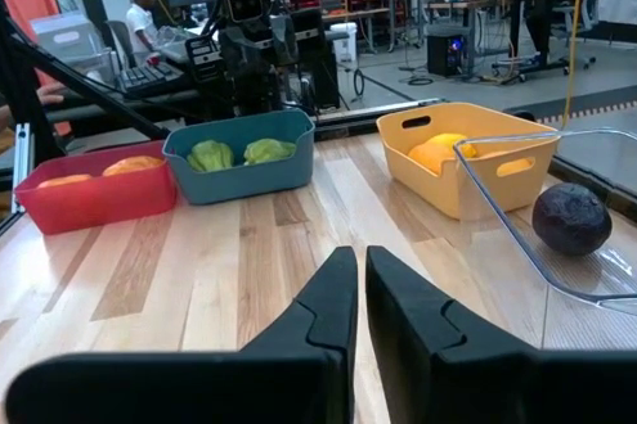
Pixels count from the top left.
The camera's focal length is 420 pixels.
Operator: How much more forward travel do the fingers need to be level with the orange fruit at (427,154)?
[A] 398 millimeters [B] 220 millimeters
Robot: [A]
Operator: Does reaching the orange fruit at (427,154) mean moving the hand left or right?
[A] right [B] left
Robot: [A]
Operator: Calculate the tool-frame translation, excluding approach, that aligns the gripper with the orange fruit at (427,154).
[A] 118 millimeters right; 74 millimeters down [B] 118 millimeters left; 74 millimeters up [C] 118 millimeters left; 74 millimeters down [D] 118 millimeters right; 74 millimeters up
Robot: [A]
